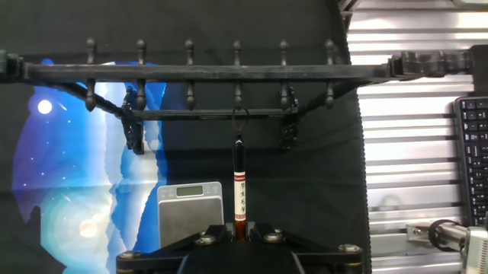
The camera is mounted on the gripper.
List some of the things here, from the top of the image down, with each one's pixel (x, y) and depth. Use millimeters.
black brush rack: [341, 78]; 260 mm
black keyboard: [471, 113]; 607 mm
silver digital scale: [184, 210]; 562 mm

